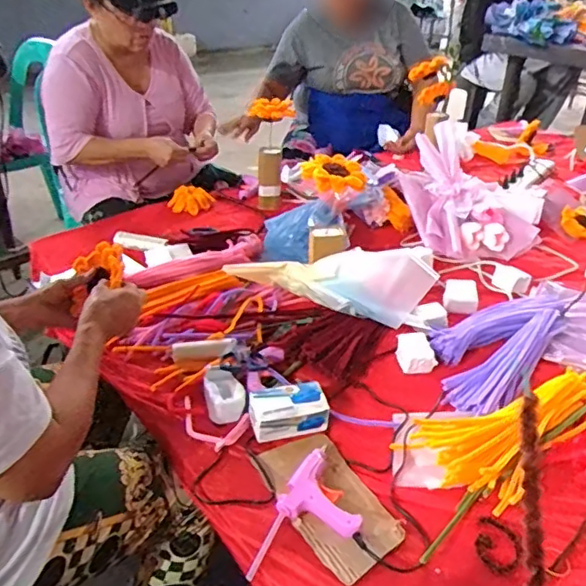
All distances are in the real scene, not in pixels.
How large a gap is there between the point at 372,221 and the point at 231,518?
0.863m

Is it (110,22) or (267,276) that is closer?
(267,276)

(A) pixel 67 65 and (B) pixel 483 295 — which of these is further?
(A) pixel 67 65

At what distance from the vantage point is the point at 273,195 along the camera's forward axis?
152.8 cm

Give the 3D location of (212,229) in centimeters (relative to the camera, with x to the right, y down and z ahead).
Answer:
(-19.3, -15.3, 137.4)

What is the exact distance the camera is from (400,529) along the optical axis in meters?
0.701

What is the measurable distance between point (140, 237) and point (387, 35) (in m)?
1.205

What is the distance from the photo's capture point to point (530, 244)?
4.186 feet

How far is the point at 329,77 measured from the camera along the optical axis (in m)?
2.008

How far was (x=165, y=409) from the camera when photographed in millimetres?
870

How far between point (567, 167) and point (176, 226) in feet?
4.268

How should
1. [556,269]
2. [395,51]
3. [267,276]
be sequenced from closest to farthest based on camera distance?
[267,276], [556,269], [395,51]

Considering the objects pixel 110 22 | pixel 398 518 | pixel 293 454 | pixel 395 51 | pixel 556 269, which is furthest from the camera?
pixel 395 51

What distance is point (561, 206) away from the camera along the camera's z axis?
4.705ft

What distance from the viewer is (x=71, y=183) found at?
162.7cm

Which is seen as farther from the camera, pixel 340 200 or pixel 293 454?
pixel 340 200

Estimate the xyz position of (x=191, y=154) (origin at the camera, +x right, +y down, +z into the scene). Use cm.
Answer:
(-27.9, -38.0, 155.9)

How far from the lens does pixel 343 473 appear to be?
0.777 meters

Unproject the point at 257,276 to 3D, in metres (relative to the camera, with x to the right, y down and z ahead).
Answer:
(-0.071, -0.032, 1.138)

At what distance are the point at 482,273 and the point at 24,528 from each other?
37.82 inches

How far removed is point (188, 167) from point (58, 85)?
1.330 ft

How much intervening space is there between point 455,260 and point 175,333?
25.12 inches

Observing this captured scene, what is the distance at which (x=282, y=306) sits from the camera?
1.081m
